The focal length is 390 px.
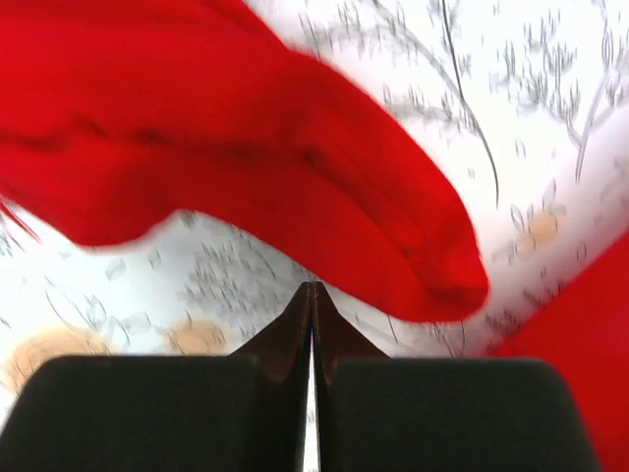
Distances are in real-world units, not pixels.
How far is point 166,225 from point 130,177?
0.068 ft

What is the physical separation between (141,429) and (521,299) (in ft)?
0.563

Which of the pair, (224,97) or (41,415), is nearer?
(41,415)

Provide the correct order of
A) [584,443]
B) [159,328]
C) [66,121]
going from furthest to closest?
[159,328]
[66,121]
[584,443]

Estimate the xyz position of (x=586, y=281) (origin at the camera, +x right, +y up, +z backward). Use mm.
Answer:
(113, -17, -159)

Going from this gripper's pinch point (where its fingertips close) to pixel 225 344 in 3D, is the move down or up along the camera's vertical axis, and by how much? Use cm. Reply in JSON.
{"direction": "down", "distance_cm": 2.4}

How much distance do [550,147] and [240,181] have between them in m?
0.114

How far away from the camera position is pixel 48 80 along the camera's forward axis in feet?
0.373

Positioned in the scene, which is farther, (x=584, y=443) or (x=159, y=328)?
(x=159, y=328)

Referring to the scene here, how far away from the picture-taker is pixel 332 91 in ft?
0.401

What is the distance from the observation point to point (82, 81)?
0.378 ft

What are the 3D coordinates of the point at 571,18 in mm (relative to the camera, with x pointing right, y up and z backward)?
(84, 73, -125)

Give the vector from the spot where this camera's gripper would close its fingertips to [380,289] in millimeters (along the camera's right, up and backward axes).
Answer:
(27, 0, -2)

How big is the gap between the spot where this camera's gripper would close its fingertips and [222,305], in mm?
35

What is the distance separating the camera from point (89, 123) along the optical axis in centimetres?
12.0

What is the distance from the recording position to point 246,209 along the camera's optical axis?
0.135 meters

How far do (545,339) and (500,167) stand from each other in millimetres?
73

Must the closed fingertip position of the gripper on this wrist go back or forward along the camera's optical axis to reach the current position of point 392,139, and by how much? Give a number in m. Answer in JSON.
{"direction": "back", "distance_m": 0.019}

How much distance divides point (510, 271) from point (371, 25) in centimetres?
11.0

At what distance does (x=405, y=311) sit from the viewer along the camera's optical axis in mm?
157

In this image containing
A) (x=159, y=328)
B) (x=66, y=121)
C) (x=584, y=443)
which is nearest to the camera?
(x=584, y=443)

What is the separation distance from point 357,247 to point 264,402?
10.6cm

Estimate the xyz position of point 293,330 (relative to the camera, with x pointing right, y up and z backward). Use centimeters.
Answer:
(-0.5, -2.2, -9.5)

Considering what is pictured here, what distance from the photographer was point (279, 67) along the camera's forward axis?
0.386 ft

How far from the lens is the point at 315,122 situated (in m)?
0.126

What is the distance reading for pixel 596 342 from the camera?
5.46 inches

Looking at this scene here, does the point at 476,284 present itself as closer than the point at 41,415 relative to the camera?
No
